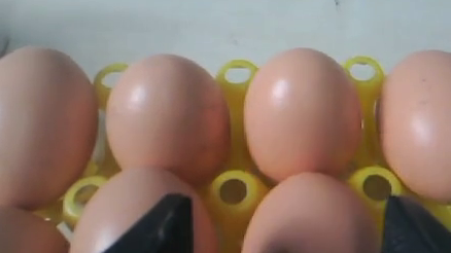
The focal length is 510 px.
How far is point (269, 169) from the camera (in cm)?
16.2
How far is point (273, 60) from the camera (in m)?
0.168
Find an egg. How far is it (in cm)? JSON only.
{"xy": [442, 124], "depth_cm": 15.6}
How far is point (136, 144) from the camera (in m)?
0.157
